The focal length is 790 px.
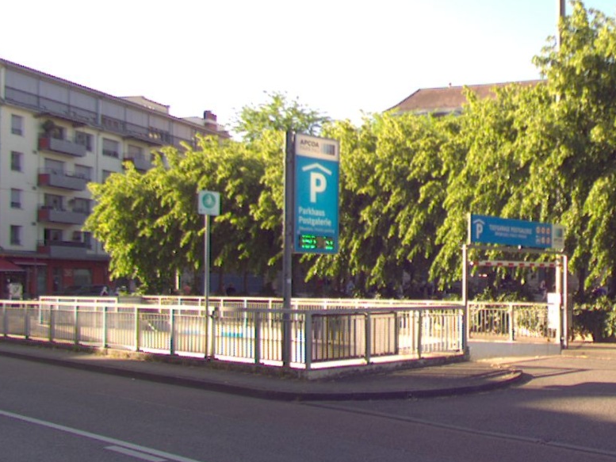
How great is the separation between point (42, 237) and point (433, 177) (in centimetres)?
5022

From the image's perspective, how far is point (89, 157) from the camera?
74140 millimetres

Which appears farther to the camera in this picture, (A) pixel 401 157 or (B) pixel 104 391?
(A) pixel 401 157

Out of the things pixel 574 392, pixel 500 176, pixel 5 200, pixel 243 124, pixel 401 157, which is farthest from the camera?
pixel 5 200

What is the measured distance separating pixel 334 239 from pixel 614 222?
7.66 metres

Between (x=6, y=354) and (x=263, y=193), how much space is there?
47.6 feet

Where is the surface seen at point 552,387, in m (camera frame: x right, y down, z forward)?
(3.75, 2.34, 11.62)

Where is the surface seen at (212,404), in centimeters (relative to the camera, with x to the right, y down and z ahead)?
(-126, 232, 1117)

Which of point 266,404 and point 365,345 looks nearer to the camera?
point 266,404

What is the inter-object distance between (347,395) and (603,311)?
437 inches

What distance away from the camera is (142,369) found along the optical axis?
49.8 feet

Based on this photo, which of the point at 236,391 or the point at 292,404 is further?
the point at 236,391

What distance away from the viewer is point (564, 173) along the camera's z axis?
18.2 meters

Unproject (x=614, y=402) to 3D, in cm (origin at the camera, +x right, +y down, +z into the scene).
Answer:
(412, 225, 1006)

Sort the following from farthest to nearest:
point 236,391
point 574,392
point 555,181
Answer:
point 555,181, point 236,391, point 574,392

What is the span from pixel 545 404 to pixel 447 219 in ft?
47.9

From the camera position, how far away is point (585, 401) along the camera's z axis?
33.9ft

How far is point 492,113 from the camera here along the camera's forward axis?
72.6ft

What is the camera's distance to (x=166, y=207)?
3597cm

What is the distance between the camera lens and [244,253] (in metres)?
33.9

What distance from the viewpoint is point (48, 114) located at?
230 ft

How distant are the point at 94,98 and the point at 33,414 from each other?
220 feet

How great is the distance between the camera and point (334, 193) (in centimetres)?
1420
